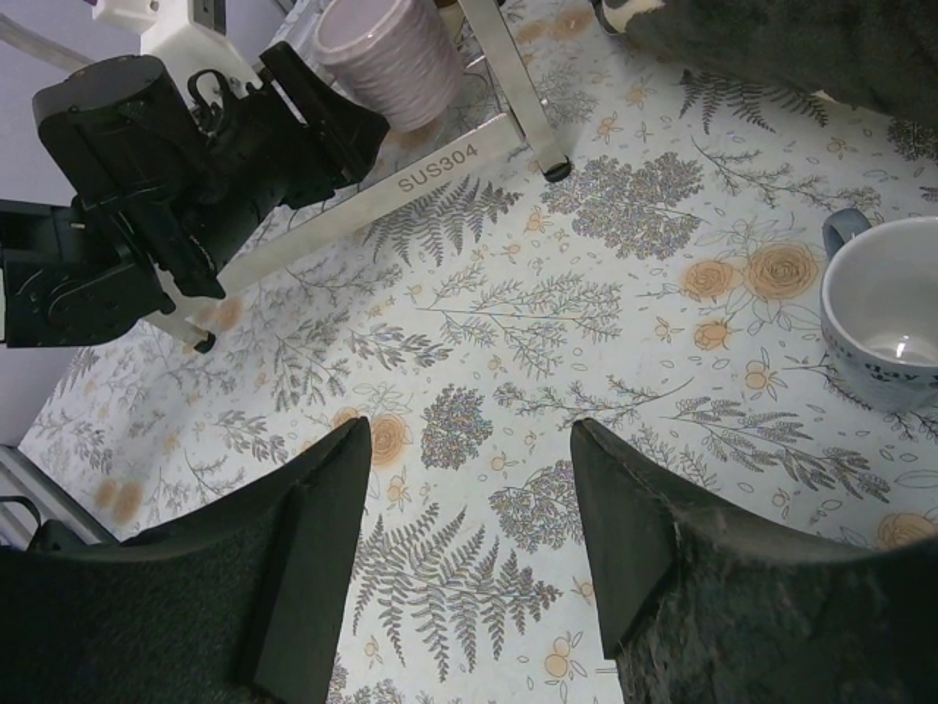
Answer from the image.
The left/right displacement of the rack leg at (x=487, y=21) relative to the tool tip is 0.8 cm to the right.
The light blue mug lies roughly 22.2 cm from the fingertips.
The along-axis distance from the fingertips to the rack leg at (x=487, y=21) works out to 29.6 cm.
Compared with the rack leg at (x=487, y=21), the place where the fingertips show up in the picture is lower.
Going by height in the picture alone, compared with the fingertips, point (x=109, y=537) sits lower.
